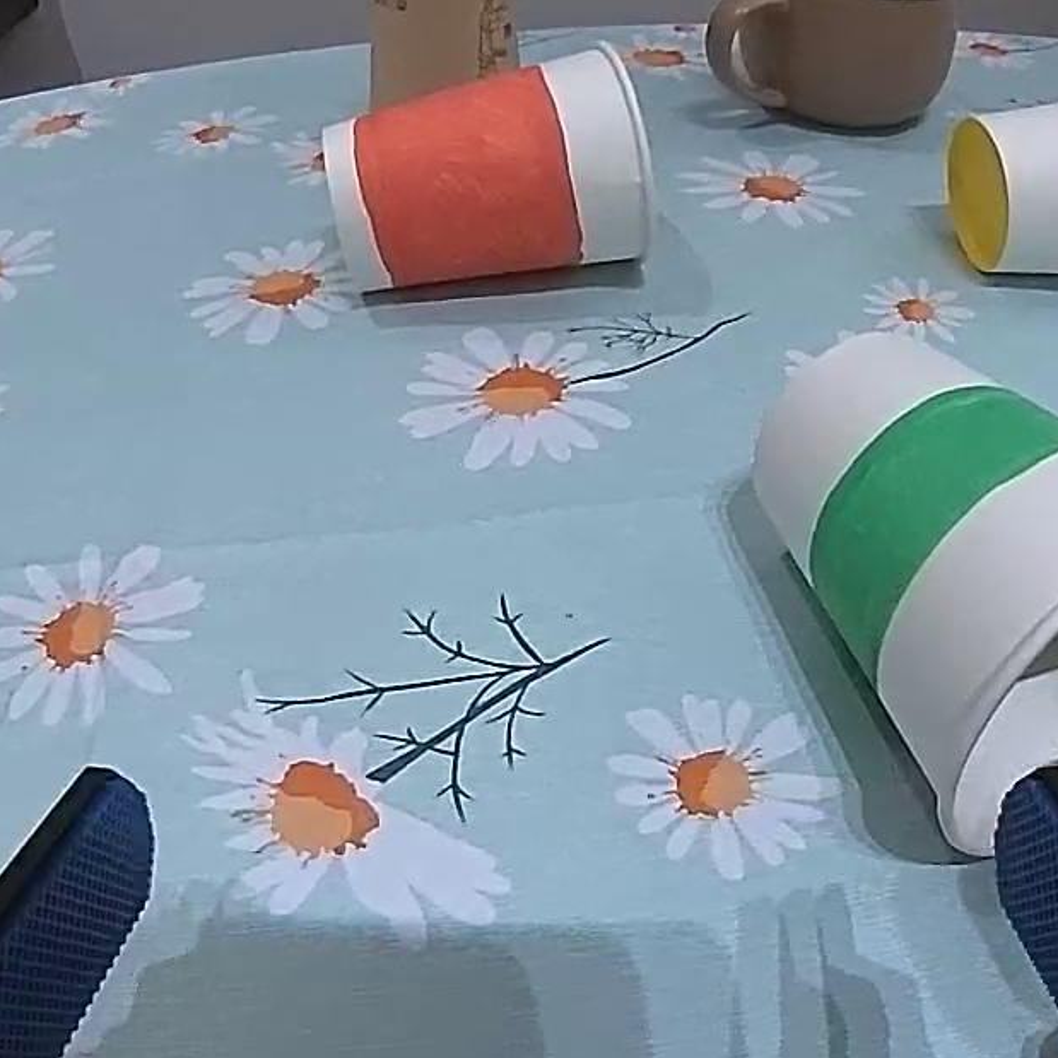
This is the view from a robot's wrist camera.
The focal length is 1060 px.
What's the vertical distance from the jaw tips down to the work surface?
0.059 metres
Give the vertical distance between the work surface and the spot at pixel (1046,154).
0.049 metres
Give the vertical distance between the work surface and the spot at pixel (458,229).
0.029 metres
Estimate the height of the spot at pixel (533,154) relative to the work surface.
0.050 metres
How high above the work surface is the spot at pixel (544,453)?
0.000 metres
